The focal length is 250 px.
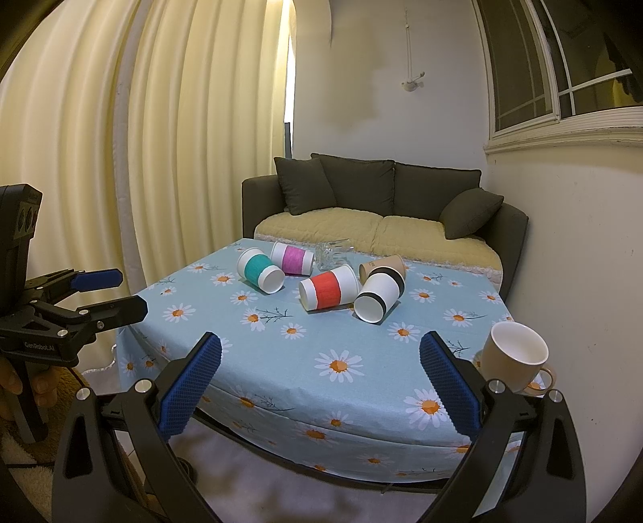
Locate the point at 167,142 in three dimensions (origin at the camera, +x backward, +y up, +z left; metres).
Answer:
(-0.802, 0.527, 0.640)

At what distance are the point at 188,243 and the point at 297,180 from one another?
639mm

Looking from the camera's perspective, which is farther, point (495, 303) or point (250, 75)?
point (250, 75)

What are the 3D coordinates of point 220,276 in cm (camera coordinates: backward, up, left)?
(-54.8, -2.3, 23.0)

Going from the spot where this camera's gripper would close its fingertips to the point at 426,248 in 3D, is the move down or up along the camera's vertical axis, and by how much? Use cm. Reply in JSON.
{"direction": "up", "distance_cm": 10.8}

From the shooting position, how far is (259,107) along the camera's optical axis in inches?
52.48

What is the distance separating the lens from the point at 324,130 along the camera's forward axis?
5.021 feet

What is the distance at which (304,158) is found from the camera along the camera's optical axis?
1.66 m

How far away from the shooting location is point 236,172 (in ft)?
4.30

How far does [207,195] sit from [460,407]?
50.93 inches

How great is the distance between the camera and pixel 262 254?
1.676 feet

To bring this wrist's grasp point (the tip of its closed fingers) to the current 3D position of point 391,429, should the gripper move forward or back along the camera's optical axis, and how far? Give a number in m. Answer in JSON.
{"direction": "forward", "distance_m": 0.104}

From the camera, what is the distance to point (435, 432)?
217mm

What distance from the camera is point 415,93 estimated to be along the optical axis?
1.22 metres

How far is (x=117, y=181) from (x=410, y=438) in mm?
1037

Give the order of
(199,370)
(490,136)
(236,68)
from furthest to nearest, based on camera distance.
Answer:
(490,136)
(236,68)
(199,370)

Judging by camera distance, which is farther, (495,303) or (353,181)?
(353,181)

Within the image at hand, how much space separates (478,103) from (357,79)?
830 millimetres

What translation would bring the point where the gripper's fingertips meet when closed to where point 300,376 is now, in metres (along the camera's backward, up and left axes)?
(-0.163, -0.103, 0.024)

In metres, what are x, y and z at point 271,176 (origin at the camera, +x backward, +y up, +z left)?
(-1.221, 0.472, 0.246)

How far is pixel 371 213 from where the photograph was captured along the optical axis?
1368mm

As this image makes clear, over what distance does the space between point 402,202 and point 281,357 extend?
1284mm

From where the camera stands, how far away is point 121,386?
384 millimetres

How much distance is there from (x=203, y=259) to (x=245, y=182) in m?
0.60

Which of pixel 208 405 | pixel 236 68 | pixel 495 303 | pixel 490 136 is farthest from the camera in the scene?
pixel 490 136

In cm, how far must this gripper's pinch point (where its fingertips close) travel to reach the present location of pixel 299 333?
25.8
